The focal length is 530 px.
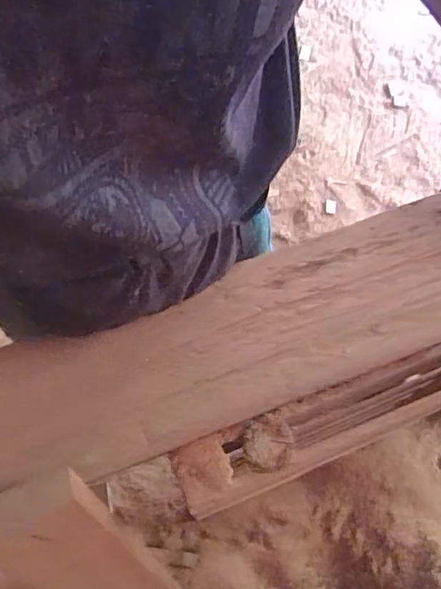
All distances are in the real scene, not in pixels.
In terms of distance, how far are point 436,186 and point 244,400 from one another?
1118mm

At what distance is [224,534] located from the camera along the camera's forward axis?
100.7cm

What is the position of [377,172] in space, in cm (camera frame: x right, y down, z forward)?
(42.0, -32.0, 145.0)

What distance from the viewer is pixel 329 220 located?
4.565 ft

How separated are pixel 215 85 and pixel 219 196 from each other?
119mm

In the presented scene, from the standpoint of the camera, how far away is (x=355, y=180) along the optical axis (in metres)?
1.444

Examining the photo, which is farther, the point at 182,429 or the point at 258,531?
the point at 258,531

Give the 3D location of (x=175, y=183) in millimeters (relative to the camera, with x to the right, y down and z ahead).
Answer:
(-29, -69, 348)

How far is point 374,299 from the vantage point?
559mm

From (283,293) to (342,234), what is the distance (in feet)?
0.317

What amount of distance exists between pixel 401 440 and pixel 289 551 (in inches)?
12.26

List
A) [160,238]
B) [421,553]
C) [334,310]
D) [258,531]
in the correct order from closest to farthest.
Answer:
1. [160,238]
2. [334,310]
3. [421,553]
4. [258,531]

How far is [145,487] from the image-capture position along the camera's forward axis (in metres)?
1.097

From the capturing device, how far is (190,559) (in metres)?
0.982

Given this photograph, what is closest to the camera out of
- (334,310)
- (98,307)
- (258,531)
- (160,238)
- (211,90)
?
(211,90)

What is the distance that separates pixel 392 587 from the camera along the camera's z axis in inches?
34.83

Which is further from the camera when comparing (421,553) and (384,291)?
(421,553)

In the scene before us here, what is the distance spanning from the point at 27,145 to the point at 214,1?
10.3cm

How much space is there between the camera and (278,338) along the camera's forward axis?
0.535 meters

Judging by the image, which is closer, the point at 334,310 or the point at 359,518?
the point at 334,310

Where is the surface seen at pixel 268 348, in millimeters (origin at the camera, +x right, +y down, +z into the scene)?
(49, 55, 531)

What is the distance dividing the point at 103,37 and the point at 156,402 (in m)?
0.357

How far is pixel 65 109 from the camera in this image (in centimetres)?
25.0
